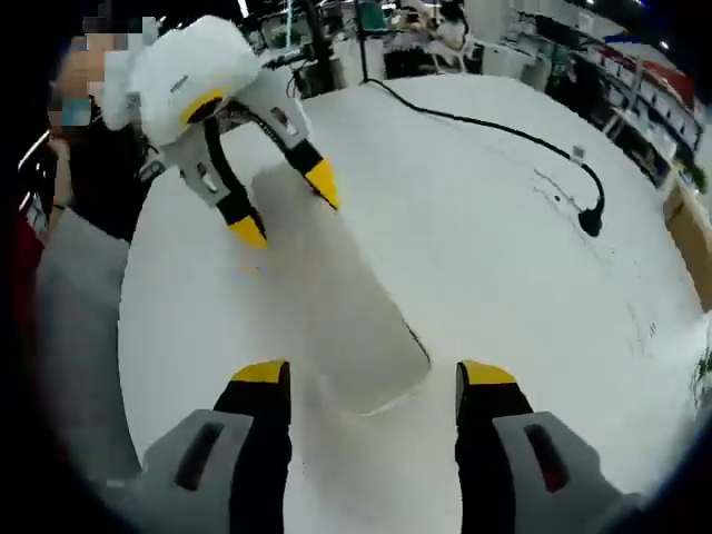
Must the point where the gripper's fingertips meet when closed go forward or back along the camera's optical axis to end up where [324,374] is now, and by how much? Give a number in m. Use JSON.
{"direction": "forward", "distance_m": 0.020}

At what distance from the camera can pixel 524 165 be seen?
26.0 cm

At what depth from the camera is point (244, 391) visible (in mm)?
72

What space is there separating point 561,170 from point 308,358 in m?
0.418

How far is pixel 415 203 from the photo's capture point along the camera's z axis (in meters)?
0.226

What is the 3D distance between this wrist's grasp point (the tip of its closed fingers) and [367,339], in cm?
3.4

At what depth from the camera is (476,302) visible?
0.168 m

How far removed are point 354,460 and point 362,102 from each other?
20.21 inches

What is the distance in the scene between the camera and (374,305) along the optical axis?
17.3 cm

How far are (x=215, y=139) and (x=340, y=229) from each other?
13.4cm

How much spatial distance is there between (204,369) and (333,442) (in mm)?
122

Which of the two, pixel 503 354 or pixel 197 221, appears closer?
pixel 503 354

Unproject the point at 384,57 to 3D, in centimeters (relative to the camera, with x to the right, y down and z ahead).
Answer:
(15.2, -184.7, 155.2)

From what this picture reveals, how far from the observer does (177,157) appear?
10.5 cm

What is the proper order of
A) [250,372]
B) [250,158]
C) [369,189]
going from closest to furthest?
[250,372] → [369,189] → [250,158]

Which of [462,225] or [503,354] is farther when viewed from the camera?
[462,225]

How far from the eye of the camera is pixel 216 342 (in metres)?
0.162

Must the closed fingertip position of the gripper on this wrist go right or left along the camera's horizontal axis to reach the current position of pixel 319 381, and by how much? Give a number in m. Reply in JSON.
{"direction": "left", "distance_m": 0.044}

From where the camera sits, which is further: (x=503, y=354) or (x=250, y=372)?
(x=503, y=354)

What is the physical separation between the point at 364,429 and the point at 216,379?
0.405 ft

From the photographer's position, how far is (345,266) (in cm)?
19.2

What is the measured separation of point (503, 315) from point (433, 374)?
73 mm

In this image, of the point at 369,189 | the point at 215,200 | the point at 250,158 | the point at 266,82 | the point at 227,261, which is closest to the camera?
the point at 266,82

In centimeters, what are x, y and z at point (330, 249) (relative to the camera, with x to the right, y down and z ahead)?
(-3.2, -0.9, 20.1)

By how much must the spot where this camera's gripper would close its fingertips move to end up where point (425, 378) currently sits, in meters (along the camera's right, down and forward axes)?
(0.028, 0.026, 0.015)

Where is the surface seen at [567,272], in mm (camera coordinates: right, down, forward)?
(200, 12, 172)

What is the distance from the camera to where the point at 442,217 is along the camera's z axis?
21.4cm
